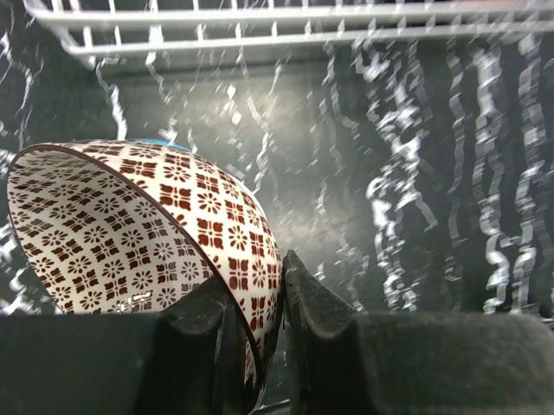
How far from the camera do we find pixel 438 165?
1.134ft

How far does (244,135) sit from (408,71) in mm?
170

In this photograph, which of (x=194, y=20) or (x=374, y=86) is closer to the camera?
(x=194, y=20)

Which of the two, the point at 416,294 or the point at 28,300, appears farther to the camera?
the point at 416,294

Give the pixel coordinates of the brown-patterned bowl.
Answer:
(173, 216)

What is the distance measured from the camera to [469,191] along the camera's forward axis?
1.184 ft

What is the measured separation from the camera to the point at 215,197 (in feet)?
0.30

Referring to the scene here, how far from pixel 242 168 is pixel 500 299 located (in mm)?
345

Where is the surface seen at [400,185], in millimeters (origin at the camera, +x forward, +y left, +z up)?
(338, -129, 24)

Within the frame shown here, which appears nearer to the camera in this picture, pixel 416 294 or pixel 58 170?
pixel 58 170

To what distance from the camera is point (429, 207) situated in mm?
351

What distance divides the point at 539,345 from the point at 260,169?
27.4cm

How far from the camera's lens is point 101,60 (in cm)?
25.5

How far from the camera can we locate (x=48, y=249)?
0.14 meters

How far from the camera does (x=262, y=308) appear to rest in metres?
0.09

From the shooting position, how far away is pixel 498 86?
13.73 inches

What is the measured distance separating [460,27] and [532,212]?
0.744 feet

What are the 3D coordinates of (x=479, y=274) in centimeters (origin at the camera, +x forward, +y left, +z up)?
(38.3, -23.7, -7.4)
